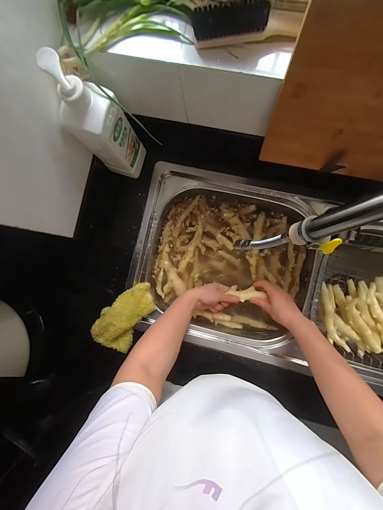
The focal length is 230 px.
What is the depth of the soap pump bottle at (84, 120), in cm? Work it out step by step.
Edge pixels: (36, 60), (144, 160)
True span ≈ 27.0 cm
Apparent span = sqrt((144 - 36)^2 + (160 - 60)^2) = 147 px
Distance from the camera = focal length * true span / apparent span = 230 * 27.0 / 147 = 42.2 cm
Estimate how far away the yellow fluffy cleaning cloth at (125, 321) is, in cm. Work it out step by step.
Edge pixels: (146, 282), (104, 346)
True span ≈ 18.1 cm
Apparent span = sqrt((146 - 104)^2 + (346 - 282)^2) = 77 px
Distance from the camera = focal length * true span / apparent span = 230 * 18.1 / 77 = 54.1 cm
